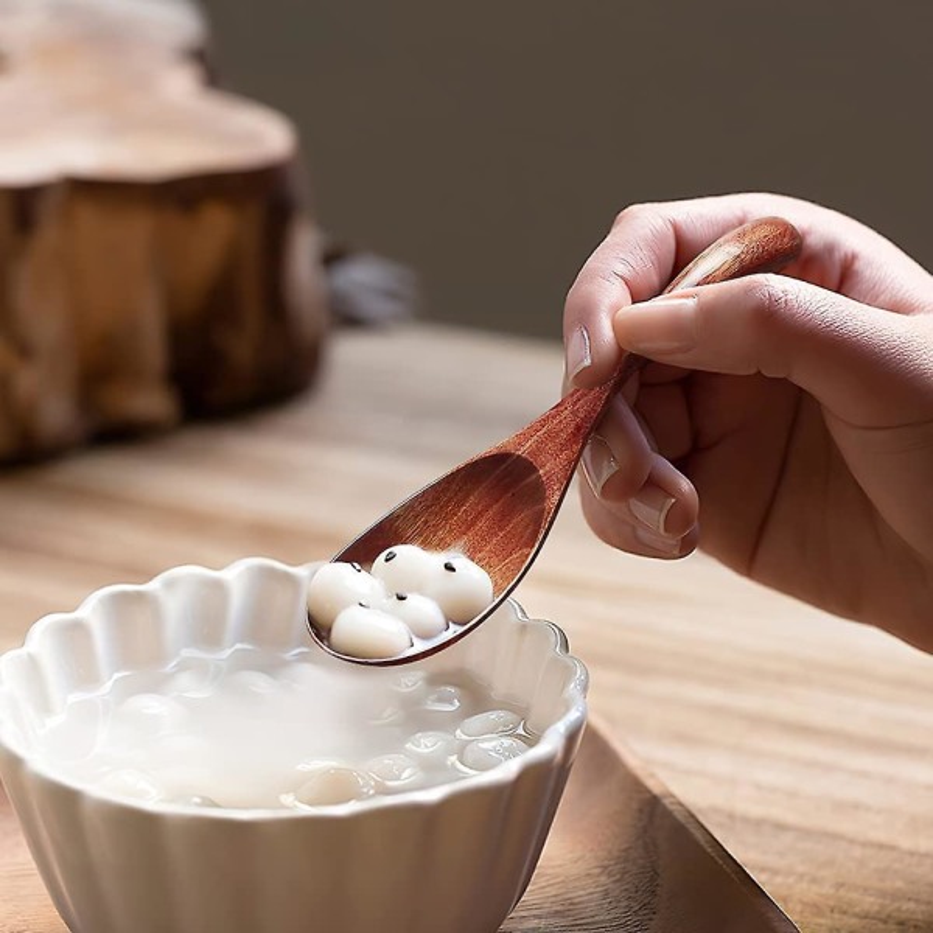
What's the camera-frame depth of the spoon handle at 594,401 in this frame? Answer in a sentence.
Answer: Seen from the camera, the spoon handle at 594,401 lies at a depth of 53.3 centimeters.
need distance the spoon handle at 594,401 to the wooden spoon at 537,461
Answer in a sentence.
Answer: The distance of the spoon handle at 594,401 from the wooden spoon at 537,461 is about 1.8 centimeters.
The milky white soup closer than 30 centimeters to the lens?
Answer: nope
